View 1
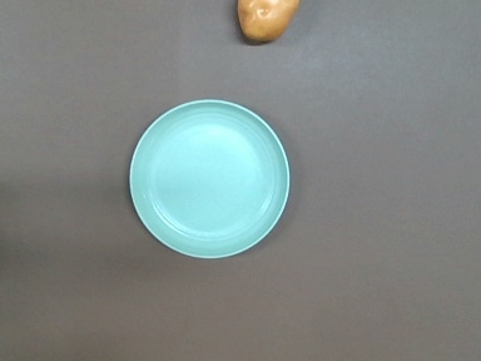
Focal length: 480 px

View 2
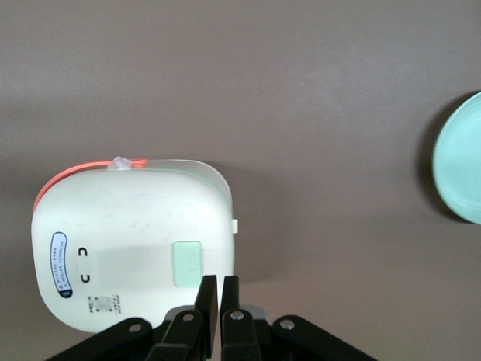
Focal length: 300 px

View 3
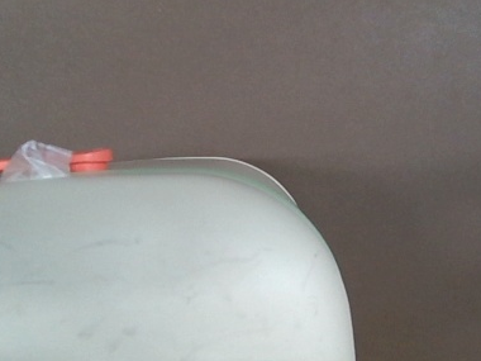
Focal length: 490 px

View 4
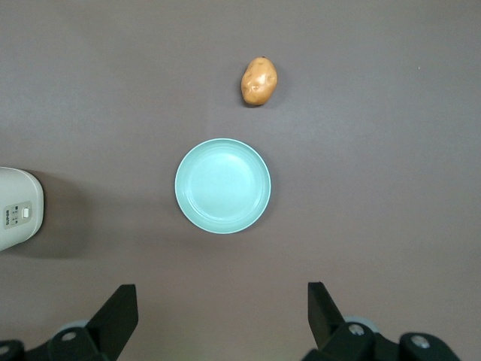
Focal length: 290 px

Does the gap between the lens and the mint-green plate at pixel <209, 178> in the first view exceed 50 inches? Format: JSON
{"value": false}
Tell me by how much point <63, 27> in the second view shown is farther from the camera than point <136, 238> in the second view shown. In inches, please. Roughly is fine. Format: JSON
{"value_in": 6}
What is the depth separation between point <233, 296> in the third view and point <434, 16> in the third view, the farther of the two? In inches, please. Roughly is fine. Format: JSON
{"value_in": 6}
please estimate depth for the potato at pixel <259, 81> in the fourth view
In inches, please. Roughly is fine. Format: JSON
{"value_in": 22}
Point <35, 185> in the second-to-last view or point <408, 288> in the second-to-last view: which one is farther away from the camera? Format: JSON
{"value": "point <408, 288> in the second-to-last view"}
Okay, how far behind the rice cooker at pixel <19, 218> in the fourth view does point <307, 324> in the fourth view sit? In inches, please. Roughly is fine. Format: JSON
{"value_in": 4}
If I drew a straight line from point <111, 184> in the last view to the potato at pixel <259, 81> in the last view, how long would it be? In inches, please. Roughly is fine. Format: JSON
{"value_in": 15}
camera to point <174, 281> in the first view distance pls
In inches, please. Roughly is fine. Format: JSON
{"value_in": 25}
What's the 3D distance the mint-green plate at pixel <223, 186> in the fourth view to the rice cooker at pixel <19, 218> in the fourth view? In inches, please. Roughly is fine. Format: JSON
{"value_in": 15}
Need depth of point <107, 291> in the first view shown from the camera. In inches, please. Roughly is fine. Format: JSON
{"value_in": 25}
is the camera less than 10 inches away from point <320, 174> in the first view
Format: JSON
{"value": false}
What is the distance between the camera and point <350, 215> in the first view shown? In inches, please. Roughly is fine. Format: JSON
{"value_in": 25}
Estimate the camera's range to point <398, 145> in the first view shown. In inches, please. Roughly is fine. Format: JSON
{"value_in": 25}
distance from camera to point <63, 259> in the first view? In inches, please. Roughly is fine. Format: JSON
{"value_in": 25}
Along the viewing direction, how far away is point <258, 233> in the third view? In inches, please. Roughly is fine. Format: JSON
{"value_in": 6}
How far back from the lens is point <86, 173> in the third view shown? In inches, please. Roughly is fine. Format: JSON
{"value_in": 7}
